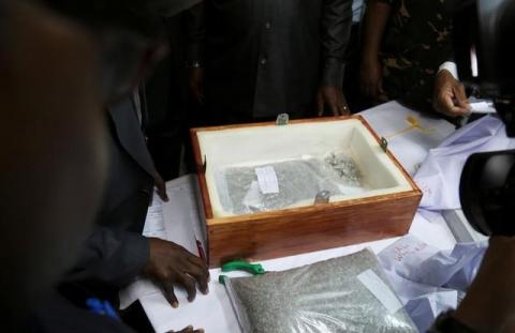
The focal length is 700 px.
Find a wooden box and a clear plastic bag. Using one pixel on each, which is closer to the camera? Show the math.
Wooden box: pixel (300, 216), depth ≈ 161.4 cm
Clear plastic bag: pixel (289, 183), depth ≈ 181.0 cm
Depths: 161.4 < 181.0
Closer to the camera: wooden box
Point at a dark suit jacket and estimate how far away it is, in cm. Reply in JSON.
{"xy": [120, 210], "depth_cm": 163.2}
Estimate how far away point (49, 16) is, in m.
0.847
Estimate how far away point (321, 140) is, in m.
1.919
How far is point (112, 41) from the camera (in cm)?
87.3
